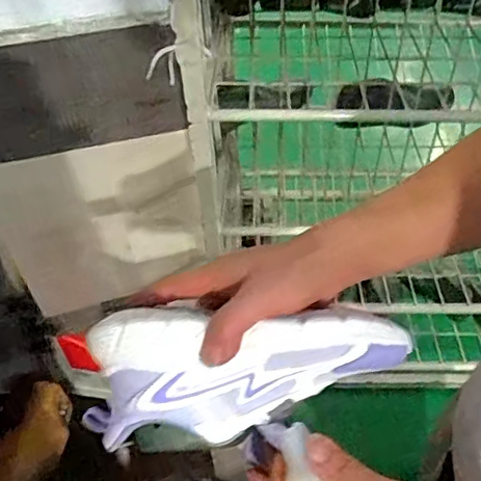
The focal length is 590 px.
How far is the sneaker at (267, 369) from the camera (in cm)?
48.0
